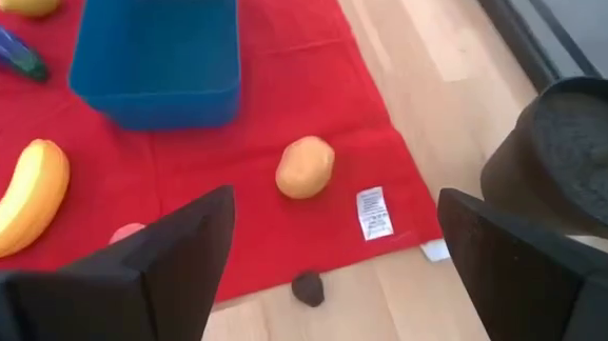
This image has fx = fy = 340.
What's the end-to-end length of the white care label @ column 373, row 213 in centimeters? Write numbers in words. four centimetres
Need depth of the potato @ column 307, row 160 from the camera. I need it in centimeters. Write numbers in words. twenty-seven centimetres
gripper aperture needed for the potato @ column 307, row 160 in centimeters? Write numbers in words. four centimetres
